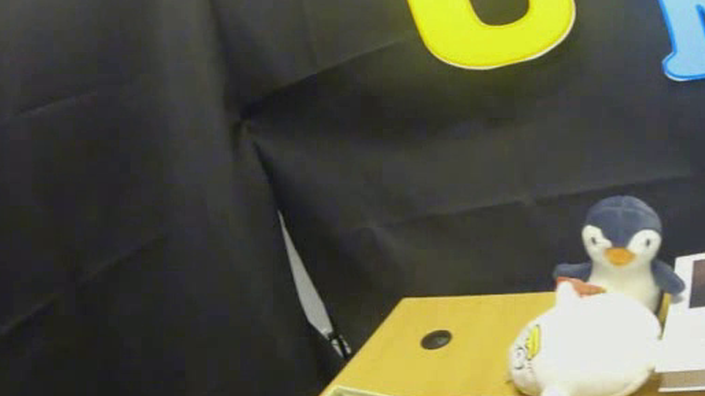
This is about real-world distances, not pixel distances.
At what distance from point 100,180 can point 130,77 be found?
0.254 metres

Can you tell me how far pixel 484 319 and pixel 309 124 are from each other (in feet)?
1.987

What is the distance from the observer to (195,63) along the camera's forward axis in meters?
0.961

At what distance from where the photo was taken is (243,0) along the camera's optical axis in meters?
0.987

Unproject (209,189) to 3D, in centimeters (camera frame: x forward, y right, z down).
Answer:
(95.0, -31.3, -2.7)

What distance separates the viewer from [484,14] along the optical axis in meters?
0.731

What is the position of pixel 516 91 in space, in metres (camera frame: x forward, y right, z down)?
(0.742, 0.281, -0.225)

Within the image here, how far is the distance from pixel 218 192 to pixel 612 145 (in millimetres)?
796

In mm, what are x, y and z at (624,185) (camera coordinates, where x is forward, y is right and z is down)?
(683, 469, -39)

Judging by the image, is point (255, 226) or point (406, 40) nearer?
point (406, 40)

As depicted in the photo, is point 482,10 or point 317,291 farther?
point 317,291

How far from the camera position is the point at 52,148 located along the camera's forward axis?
682 mm

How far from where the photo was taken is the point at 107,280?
74.3cm

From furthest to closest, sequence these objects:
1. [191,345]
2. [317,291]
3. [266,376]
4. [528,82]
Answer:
[317,291]
[266,376]
[191,345]
[528,82]

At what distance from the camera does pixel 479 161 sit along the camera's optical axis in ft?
2.695

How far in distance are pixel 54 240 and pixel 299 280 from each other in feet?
2.178

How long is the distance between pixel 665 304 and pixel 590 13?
55.1 centimetres

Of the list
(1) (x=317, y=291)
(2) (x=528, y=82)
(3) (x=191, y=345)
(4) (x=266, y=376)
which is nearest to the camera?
(2) (x=528, y=82)

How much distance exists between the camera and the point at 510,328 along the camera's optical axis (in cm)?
65.3

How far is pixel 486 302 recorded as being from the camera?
771 millimetres

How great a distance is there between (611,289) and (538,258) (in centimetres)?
31.5

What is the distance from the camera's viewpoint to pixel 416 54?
2.691 feet
